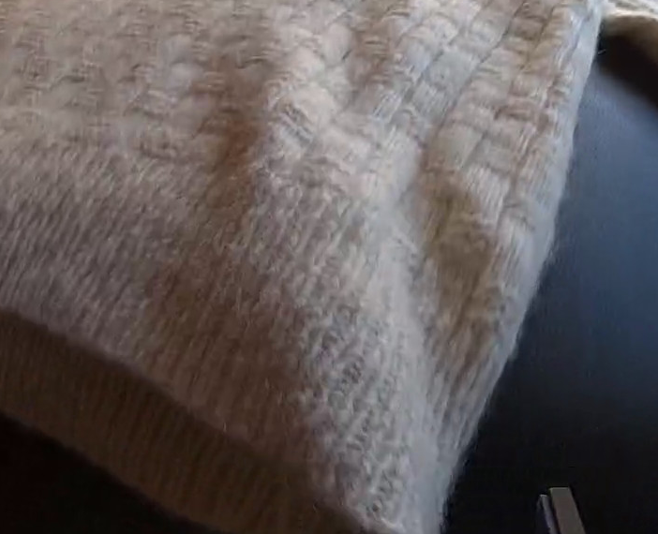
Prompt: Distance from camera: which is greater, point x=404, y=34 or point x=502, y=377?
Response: Point x=404, y=34.

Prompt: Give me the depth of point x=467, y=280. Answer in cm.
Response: 14.8 centimeters.

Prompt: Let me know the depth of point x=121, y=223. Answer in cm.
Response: 14.9 centimeters.

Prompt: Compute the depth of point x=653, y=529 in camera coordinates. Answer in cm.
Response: 12.6 centimeters.

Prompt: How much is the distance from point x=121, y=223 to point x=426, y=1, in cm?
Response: 18.4 centimeters.

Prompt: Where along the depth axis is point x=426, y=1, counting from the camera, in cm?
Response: 25.5 centimeters.

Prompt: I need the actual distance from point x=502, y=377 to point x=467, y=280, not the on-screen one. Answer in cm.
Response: 3.2 centimeters.

